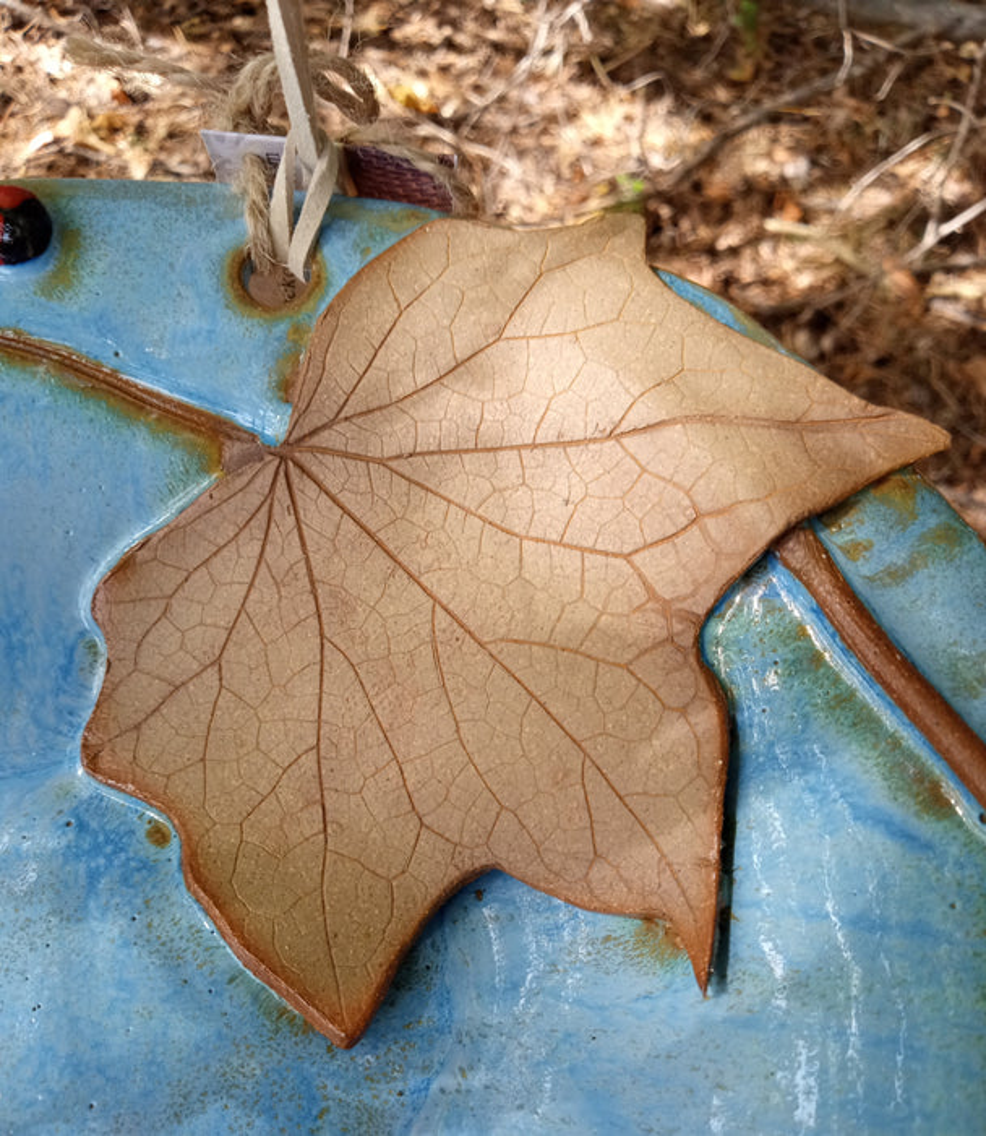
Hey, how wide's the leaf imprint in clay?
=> 11.2 cm.
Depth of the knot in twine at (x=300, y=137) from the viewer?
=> 22.9 cm.
